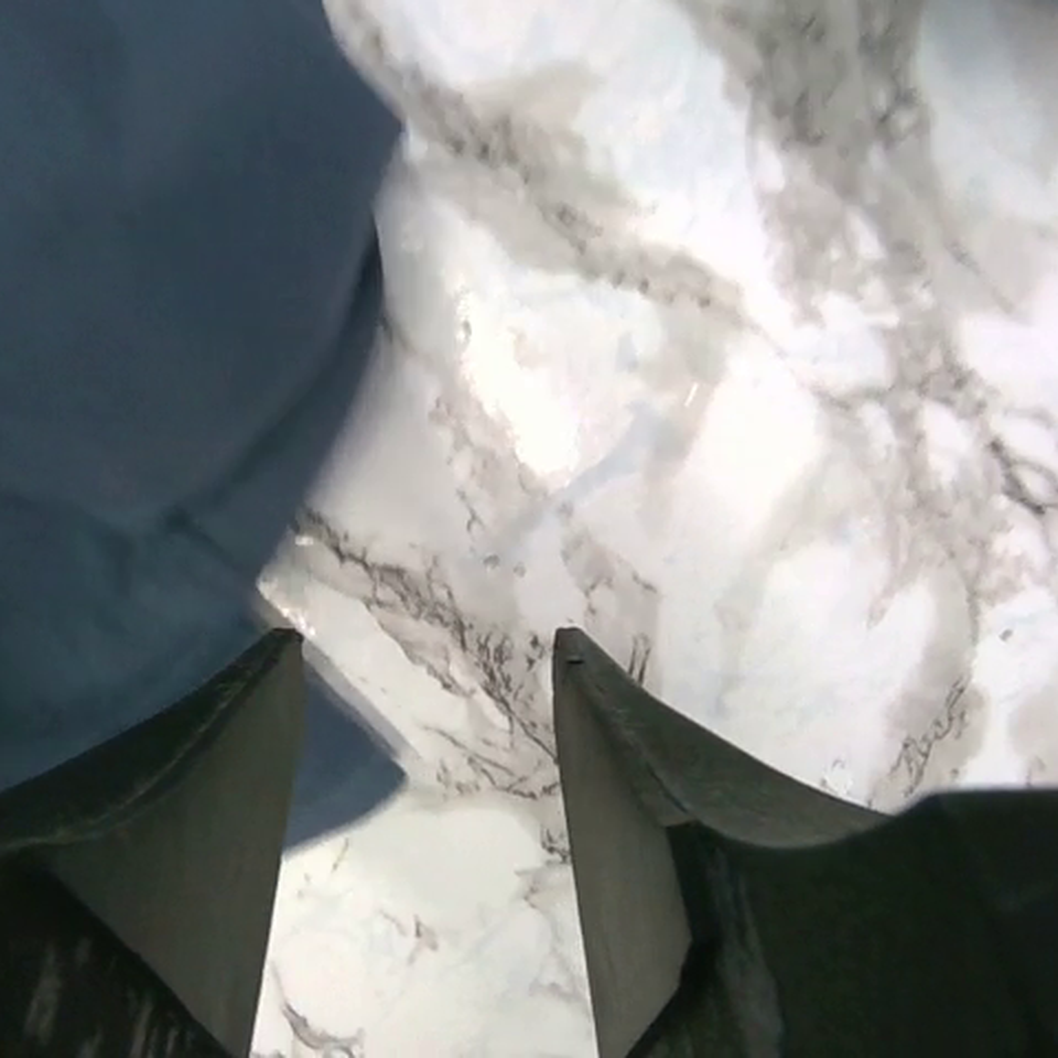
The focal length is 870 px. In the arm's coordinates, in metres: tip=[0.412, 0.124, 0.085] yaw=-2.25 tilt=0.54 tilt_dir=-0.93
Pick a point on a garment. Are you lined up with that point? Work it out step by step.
Garment: at (65, 265)
Going straight down, the gripper lands at: (393, 518)
Gap right in the image: about -0.065 m
Gap up in the image: about 0.062 m
Image right, in the arm's axes = (cos(yaw), sin(yaw)) = (cos(-2.25), sin(-2.25)) = (-0.628, -0.778)
Image up, in the arm's axes = (-sin(yaw), cos(yaw)) = (0.778, -0.628)
Move = gap right * image right + gap up * image up = -0.065 * (-0.628, -0.778) + 0.062 * (0.778, -0.628) = (0.089, 0.012) m
Goal = tip + move = (0.412, 0.124) + (0.089, 0.012) = (0.501, 0.136) m
Length of the move = sqrt(0.089^2 + 0.012^2) = 0.090 m
Lined up (within 0.02 m)? 0.090 >= 0.02, so no
